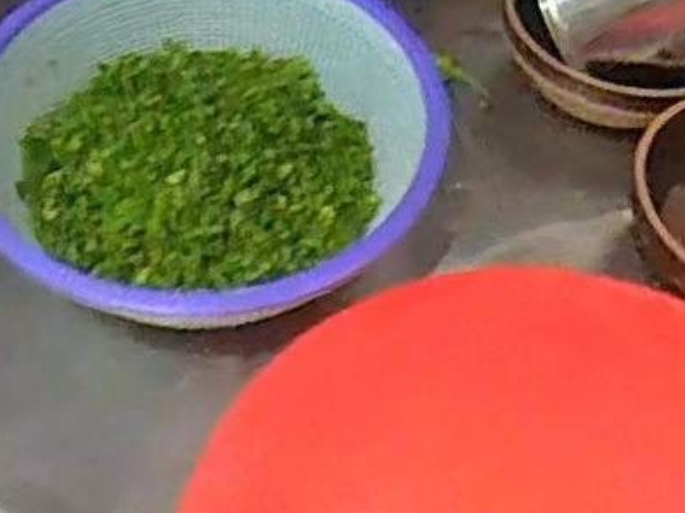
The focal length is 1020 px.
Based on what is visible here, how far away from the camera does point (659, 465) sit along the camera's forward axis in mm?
562

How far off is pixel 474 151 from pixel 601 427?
0.915 ft

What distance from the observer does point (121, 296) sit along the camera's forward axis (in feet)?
1.815

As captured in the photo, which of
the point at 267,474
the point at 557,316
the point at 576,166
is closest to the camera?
the point at 267,474

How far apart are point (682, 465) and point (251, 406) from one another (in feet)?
0.754

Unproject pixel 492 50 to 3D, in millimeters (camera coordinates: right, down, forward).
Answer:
(120, -166, 814)

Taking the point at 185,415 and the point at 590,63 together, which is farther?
the point at 590,63

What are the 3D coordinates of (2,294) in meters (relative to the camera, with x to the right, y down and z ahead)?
(-0.219, 0.024, 0.654)

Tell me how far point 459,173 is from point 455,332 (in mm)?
230

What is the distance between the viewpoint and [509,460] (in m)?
0.556

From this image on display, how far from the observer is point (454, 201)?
0.785 metres

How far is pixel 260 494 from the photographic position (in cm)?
53.5

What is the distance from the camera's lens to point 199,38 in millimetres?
733

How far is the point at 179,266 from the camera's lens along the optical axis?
1.966ft

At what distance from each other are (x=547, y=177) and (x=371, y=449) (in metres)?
0.306

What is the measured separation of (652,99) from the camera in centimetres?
70.5

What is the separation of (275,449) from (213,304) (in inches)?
3.25

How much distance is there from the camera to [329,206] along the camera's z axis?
2.188 feet

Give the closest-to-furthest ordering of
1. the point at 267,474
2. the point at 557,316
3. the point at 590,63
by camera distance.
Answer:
1. the point at 267,474
2. the point at 557,316
3. the point at 590,63

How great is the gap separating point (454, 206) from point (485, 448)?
10.45 inches

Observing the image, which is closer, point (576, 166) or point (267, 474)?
point (267, 474)

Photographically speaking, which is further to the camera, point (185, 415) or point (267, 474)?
point (185, 415)

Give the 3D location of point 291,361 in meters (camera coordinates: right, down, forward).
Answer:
(-0.029, 0.058, 0.575)
